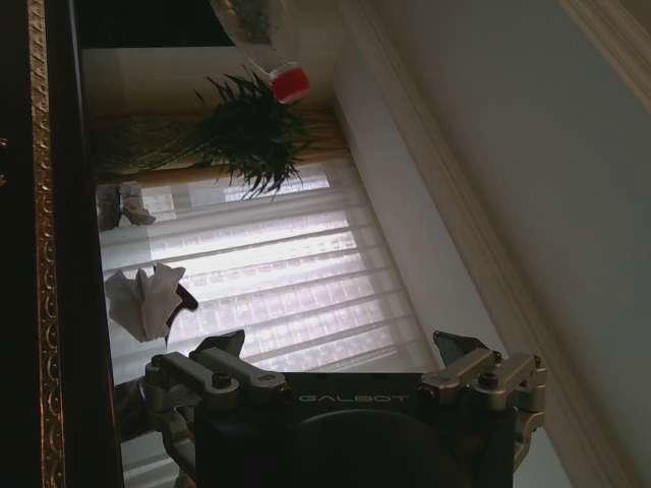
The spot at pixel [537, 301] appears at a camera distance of 2.03 m.
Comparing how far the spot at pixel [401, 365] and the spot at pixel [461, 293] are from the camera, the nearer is the spot at pixel [461, 293].
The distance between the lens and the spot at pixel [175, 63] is 2.66 m.
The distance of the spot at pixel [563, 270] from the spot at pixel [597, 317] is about 0.25 m.
